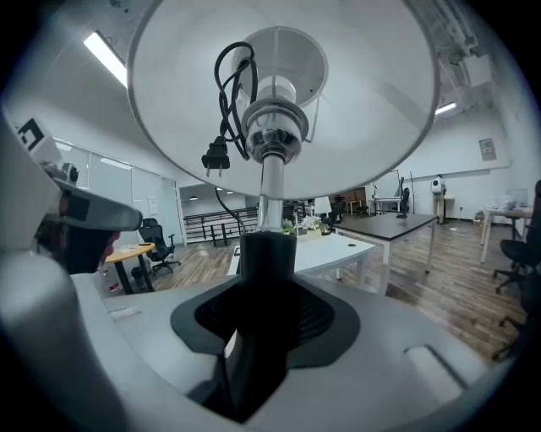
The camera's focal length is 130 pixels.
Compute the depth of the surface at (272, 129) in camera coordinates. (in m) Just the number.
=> 0.09
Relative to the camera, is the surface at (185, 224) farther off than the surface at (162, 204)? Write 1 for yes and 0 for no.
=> 1
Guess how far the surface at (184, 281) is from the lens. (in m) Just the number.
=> 1.74
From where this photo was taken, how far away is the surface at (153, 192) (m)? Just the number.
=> 2.58
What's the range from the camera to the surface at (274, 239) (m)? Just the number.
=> 0.08
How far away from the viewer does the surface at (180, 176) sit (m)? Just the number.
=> 3.85
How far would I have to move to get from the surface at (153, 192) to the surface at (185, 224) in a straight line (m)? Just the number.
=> 1.76
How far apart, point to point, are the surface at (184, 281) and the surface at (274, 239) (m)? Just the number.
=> 2.44
